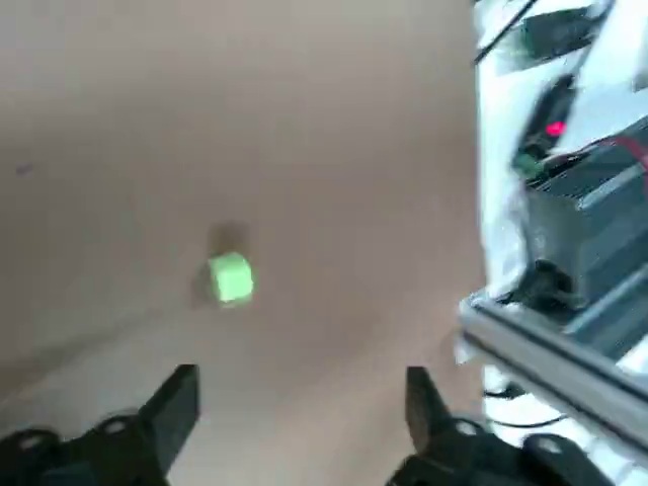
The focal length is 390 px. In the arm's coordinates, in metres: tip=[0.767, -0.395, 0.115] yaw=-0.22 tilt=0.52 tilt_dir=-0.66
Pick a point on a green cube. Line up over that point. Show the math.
Green cube: pixel (231, 278)
Where the gripper would land: (239, 283)
Offset right in the image ~ -0.004 m
Offset up in the image ~ 0.003 m
Image right, in the arm's axes = (cos(yaw), sin(yaw)) = (cos(-0.22), sin(-0.22)) = (0.976, -0.218)
Image up, in the arm's axes = (-sin(yaw), cos(yaw)) = (0.218, 0.976)
Move = offset right * image right + offset up * image up = -0.004 * (0.976, -0.218) + 0.003 * (0.218, 0.976) = (-0.003, 0.004) m
Goal = tip + move = (0.767, -0.395) + (-0.003, 0.004) = (0.764, -0.391) m
Length of the move = sqrt((-0.003)**2 + 0.004**2) = 0.005 m
Lined up to begin with (within 0.02 m)? 0.005 < 0.02, so yes
